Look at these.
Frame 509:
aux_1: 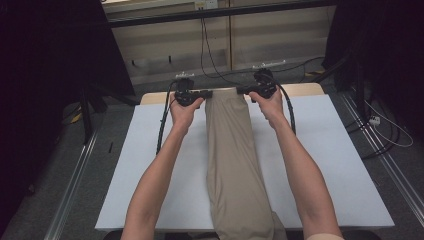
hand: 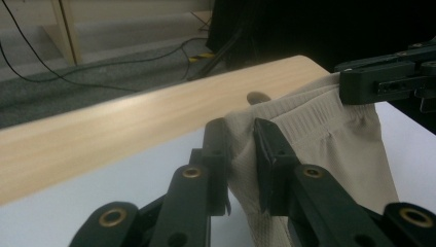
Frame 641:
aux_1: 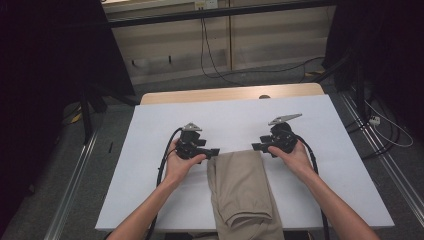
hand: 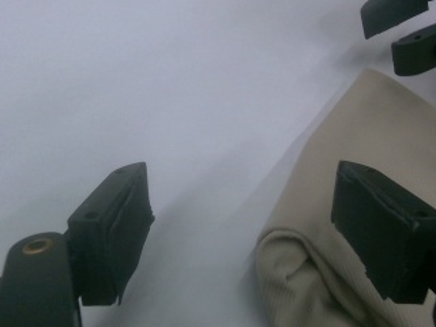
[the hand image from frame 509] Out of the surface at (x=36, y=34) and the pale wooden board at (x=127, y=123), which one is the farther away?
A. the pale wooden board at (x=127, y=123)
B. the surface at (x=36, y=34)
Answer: B. the surface at (x=36, y=34)
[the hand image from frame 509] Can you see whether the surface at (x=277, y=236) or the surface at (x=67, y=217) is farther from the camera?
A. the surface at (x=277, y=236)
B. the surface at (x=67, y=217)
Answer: B. the surface at (x=67, y=217)
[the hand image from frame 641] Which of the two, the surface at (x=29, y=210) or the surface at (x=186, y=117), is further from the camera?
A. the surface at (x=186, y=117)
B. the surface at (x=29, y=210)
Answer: A. the surface at (x=186, y=117)
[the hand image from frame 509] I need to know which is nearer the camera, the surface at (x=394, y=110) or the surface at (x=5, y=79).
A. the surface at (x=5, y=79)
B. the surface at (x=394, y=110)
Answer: B. the surface at (x=394, y=110)
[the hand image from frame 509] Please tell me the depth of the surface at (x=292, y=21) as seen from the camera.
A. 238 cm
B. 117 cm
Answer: B. 117 cm
